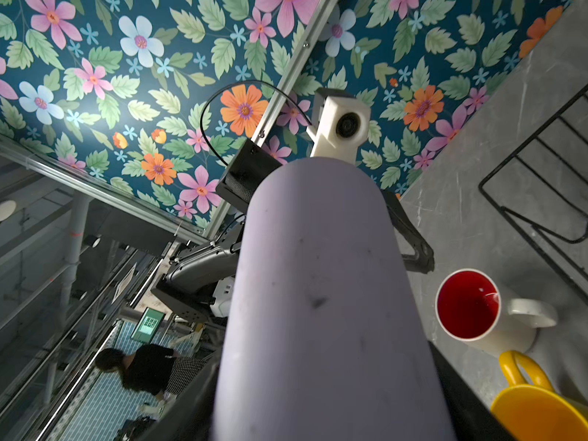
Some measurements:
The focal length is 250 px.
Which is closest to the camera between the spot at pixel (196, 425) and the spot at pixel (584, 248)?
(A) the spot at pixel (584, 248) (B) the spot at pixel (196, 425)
B
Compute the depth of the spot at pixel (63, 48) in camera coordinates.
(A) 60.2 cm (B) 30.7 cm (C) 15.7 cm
A
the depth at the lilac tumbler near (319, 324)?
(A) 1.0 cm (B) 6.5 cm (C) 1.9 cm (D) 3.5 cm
B
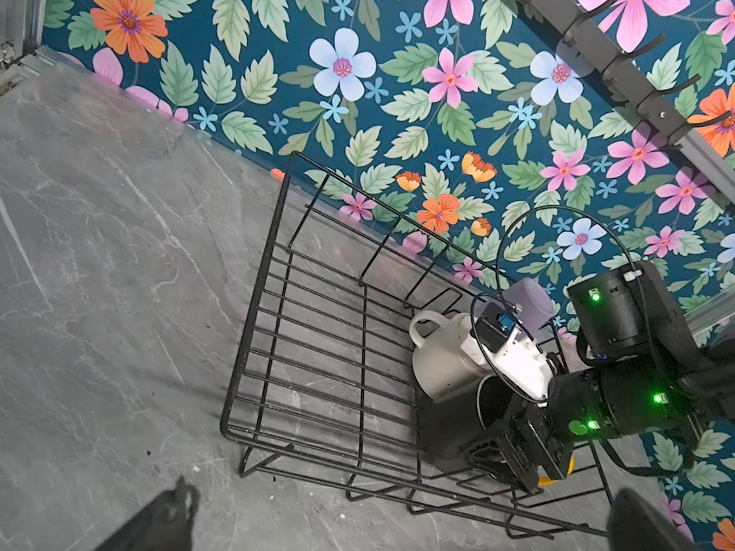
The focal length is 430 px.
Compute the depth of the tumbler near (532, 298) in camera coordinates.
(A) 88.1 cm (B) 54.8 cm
B
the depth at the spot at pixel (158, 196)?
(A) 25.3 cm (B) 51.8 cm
B
